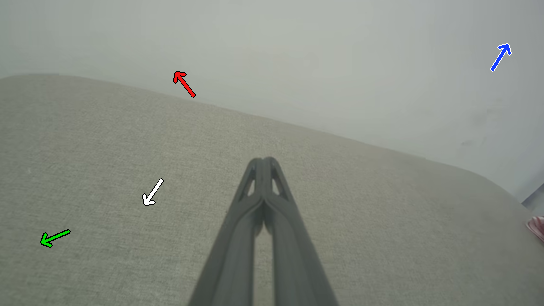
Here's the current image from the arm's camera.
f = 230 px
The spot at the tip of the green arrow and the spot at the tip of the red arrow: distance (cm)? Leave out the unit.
47.5
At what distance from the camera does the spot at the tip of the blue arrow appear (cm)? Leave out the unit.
57.9
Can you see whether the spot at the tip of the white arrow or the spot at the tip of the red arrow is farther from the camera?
spot at the tip of the red arrow
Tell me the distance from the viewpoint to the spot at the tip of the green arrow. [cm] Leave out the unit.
16.6
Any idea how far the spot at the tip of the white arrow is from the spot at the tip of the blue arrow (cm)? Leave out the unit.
89.3
